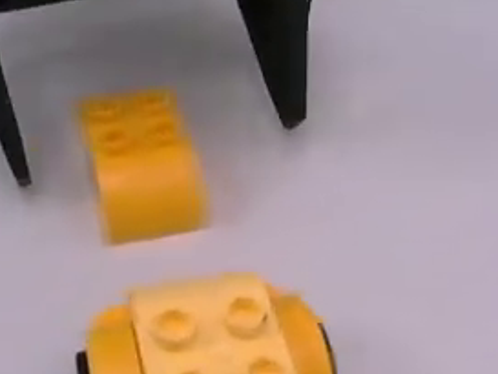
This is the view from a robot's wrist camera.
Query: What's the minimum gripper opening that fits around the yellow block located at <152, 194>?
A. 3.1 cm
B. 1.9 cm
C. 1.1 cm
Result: A
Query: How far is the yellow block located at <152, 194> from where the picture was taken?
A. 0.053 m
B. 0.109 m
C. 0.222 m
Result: C
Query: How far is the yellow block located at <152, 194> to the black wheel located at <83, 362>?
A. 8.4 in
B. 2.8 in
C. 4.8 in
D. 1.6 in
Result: B
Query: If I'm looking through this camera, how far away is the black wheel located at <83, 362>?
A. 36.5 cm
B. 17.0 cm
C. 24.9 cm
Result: B
